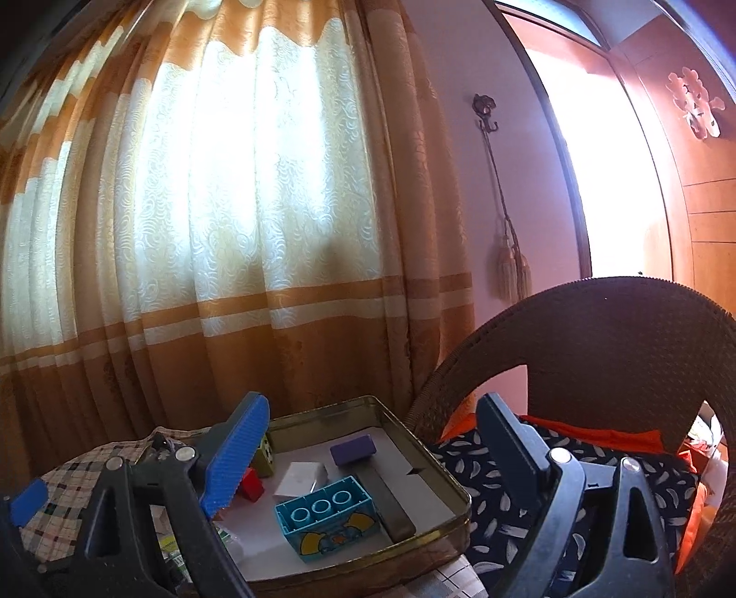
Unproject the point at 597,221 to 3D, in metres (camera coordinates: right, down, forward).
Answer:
(0.698, -0.296, 0.627)

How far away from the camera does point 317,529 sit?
0.140 m

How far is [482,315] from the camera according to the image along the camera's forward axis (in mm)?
630

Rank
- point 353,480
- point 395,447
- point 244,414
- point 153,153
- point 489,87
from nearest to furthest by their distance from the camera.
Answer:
1. point 244,414
2. point 353,480
3. point 395,447
4. point 153,153
5. point 489,87

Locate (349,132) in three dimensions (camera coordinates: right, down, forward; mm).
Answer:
(-39, -336, 435)

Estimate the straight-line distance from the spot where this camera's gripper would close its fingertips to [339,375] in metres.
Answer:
0.434

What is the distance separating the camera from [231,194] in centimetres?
47.4

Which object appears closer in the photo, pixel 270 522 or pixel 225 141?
pixel 270 522

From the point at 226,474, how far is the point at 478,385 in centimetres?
48.6

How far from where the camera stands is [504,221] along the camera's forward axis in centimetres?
60.2

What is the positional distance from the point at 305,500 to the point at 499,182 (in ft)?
2.386

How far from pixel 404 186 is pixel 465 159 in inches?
10.77

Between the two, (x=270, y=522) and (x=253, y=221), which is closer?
(x=270, y=522)

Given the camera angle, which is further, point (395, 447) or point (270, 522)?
point (395, 447)

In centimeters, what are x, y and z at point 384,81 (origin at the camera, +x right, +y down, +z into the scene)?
(2.7, -46.9, 41.7)

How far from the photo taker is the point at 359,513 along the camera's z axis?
0.509ft

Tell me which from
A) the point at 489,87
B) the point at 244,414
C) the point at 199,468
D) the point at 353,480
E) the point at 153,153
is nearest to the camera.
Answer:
the point at 199,468

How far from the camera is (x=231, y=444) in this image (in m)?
0.078

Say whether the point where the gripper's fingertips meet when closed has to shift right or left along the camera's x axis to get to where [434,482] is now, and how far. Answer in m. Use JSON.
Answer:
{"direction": "right", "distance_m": 0.051}

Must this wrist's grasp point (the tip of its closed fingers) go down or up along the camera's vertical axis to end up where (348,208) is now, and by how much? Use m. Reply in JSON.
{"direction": "up", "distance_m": 0.230}

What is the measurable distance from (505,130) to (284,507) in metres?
0.871

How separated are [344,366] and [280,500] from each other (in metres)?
0.364

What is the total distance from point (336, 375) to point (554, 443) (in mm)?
411

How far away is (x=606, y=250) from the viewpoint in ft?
2.064

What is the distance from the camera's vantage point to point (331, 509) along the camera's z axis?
157 mm

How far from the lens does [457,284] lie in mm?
542

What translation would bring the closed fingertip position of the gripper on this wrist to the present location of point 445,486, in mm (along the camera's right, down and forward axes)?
(55, 92, 53)
